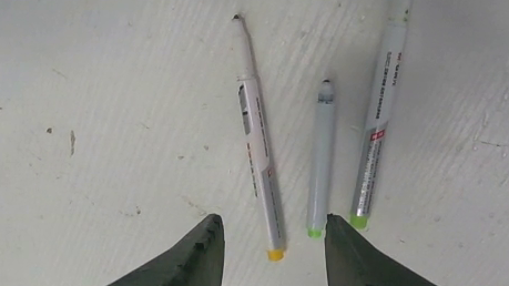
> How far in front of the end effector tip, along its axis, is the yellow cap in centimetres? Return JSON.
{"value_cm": 3.5}
